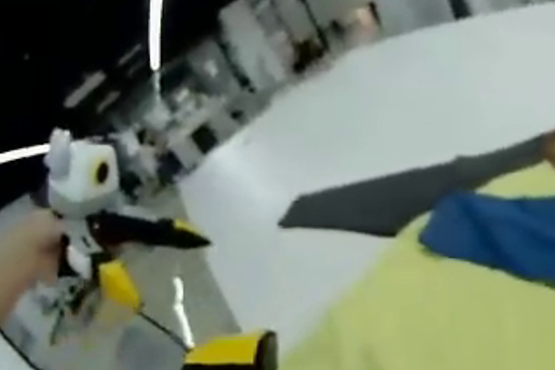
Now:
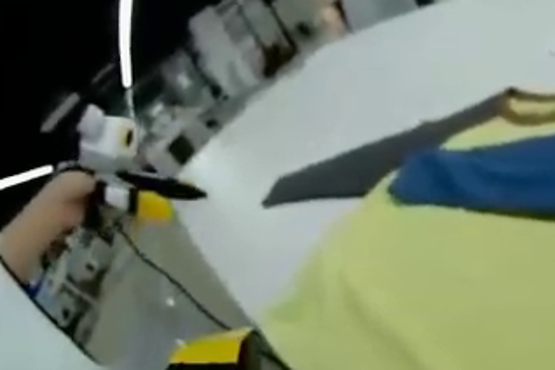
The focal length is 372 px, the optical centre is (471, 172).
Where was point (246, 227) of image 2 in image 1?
[260, 249]
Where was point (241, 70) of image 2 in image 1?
[270, 64]
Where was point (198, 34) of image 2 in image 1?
[228, 25]
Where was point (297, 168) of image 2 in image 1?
[319, 188]
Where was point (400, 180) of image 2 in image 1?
[433, 227]
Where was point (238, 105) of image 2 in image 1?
[264, 101]
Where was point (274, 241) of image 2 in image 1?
[289, 272]
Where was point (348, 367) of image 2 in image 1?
out of view
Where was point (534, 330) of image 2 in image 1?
out of view
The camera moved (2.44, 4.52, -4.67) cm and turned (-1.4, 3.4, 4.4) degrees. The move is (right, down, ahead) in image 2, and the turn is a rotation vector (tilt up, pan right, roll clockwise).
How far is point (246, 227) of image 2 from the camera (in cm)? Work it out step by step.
In image 1: (260, 249)
Lens distortion: too large to triangulate
Depth by eye ≈ 57.8 cm
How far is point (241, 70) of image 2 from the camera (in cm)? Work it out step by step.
In image 1: (270, 64)
Lens distortion: too large to triangulate
Depth by eye ≈ 495.5 cm
